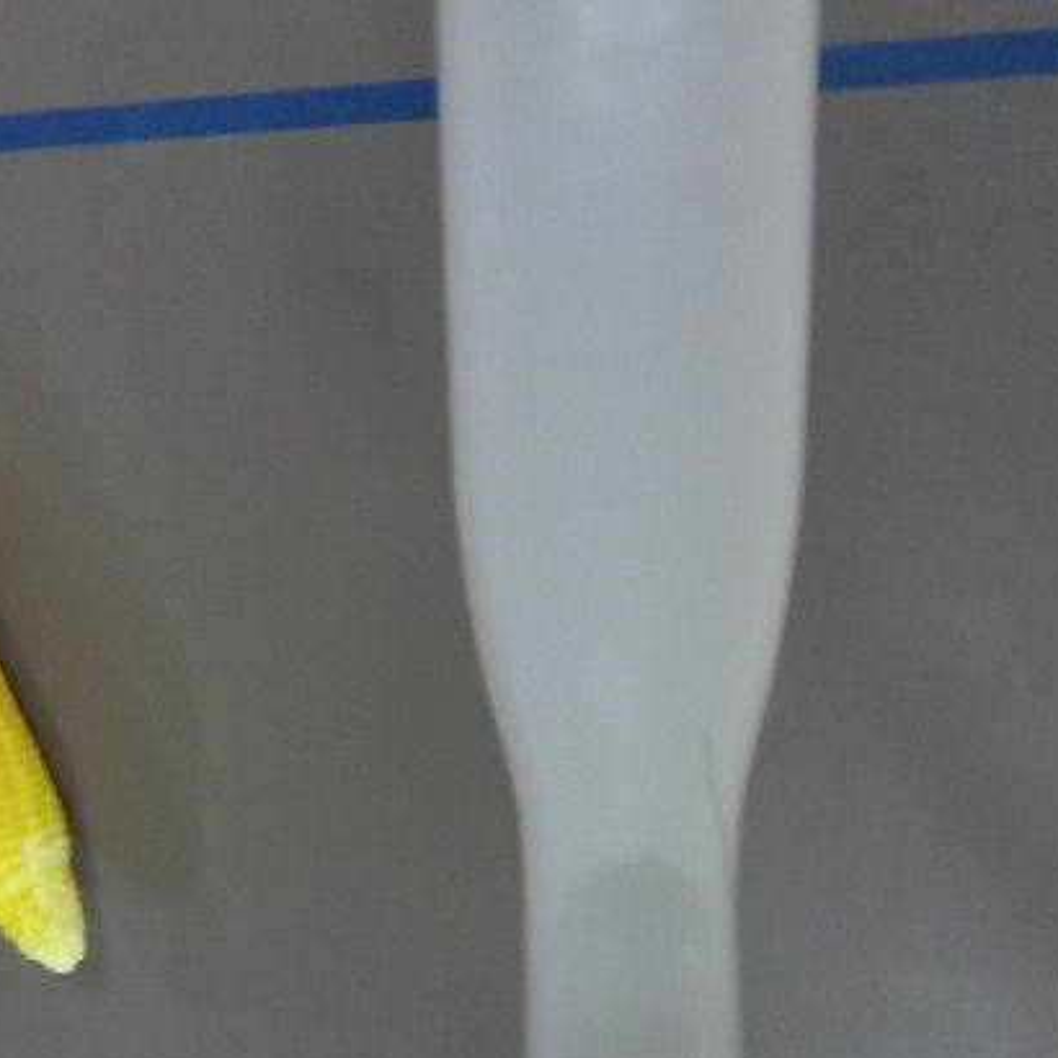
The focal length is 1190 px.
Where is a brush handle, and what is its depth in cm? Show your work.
Position in the image: (628, 140)
Opposite edges: (476, 619), (780, 619)
Apparent size = 780 - 476 = 304 px
True size: about 3.7 cm
Depth = focal length * true size / apparent size = 1190 * 3.7 / 304 = 14.5 cm
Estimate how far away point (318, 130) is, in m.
0.320
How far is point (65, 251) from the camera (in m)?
0.343
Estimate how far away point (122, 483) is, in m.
0.352
